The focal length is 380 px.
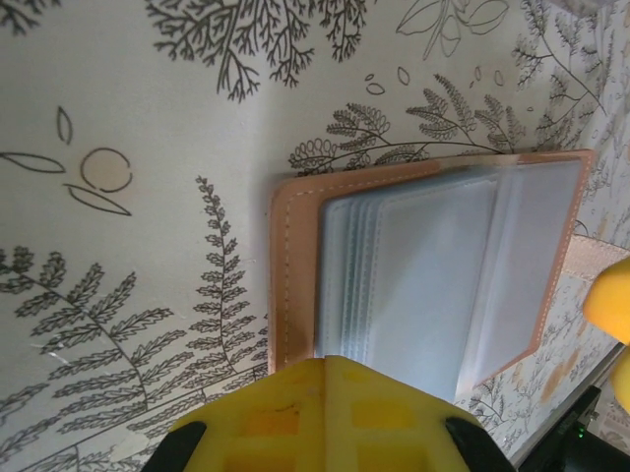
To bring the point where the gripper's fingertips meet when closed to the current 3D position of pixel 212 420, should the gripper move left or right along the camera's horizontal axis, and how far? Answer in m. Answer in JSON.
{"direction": "left", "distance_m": 0.020}

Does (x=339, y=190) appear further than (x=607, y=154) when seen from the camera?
No

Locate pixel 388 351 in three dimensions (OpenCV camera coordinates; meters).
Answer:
(0.020, 0.032, 0.108)

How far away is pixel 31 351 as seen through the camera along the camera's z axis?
0.06m

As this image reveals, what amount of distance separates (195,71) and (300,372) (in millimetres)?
62

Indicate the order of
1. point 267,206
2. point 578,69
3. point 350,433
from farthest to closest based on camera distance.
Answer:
point 578,69, point 267,206, point 350,433

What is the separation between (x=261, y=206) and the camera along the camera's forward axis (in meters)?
0.08

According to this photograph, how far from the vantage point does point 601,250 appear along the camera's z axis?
18.0 cm

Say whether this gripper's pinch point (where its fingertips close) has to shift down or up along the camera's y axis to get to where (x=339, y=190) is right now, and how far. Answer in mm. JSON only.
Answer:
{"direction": "up", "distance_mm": 45}

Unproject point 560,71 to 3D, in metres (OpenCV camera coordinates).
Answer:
(0.096, -0.066, 0.151)

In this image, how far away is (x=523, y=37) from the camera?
0.413ft

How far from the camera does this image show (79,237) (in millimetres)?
62

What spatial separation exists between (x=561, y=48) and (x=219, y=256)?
15.2 cm

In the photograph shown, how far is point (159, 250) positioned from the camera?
0.07m

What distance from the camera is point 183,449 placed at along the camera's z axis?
0.06m

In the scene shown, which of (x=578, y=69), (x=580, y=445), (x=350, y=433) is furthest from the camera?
(x=580, y=445)

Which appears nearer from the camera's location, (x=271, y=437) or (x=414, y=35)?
(x=271, y=437)

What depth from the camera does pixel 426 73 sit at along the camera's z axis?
0.333 ft

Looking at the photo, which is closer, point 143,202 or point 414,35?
point 143,202

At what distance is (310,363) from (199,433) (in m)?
0.03

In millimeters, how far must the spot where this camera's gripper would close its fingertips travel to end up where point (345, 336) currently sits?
11

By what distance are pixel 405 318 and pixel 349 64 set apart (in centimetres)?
6.8

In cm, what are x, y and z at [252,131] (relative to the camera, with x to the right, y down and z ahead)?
(-1.3, -2.1, 7.5)

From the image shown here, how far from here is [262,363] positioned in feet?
0.32

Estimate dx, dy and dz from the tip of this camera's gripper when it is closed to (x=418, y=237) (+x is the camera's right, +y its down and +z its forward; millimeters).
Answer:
(24, -34, 6)

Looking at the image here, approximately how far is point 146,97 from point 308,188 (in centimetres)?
3.5

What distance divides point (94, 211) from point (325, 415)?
0.05 m
